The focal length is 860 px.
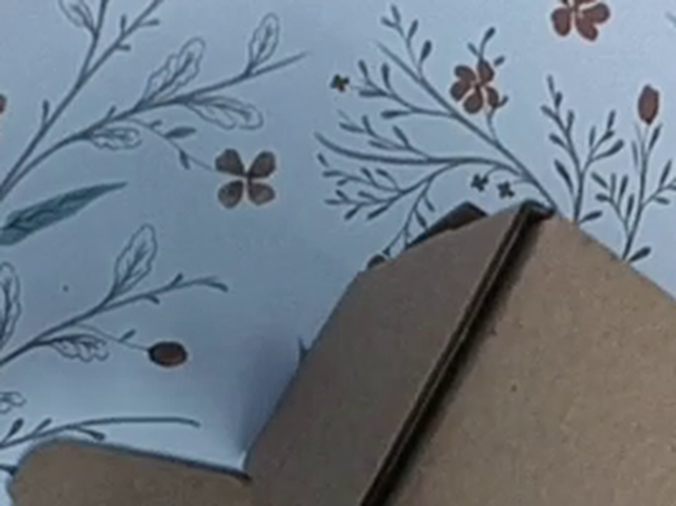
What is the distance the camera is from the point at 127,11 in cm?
18.5

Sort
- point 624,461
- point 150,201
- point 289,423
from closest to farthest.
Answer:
point 624,461 → point 289,423 → point 150,201

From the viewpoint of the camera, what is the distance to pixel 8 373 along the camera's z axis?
17.7 cm

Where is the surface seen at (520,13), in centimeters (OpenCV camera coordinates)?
(4.4, -5.8, 20.1)

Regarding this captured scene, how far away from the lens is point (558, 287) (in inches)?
4.01

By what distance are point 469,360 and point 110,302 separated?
0.105 meters

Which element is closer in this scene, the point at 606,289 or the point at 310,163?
the point at 606,289

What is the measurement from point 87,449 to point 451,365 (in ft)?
0.355

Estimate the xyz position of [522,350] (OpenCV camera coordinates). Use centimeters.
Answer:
(2.2, 1.1, 10.0)

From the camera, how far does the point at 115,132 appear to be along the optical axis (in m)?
0.183

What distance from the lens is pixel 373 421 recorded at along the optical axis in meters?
0.111

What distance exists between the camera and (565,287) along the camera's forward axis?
102 millimetres

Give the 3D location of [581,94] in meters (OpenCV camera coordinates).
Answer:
(0.059, -0.039, 0.203)

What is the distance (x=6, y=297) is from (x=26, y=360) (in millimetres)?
15

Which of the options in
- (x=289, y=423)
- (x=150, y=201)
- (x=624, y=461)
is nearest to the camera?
(x=624, y=461)

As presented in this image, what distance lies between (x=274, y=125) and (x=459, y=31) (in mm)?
50

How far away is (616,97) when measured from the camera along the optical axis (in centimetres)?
20.5

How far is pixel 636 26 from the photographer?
8.16 inches

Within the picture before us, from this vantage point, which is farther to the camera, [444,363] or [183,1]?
[183,1]

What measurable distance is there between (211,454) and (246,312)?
0.032m

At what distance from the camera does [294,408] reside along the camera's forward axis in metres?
0.166

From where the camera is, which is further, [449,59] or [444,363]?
[449,59]

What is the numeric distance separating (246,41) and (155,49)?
20 millimetres
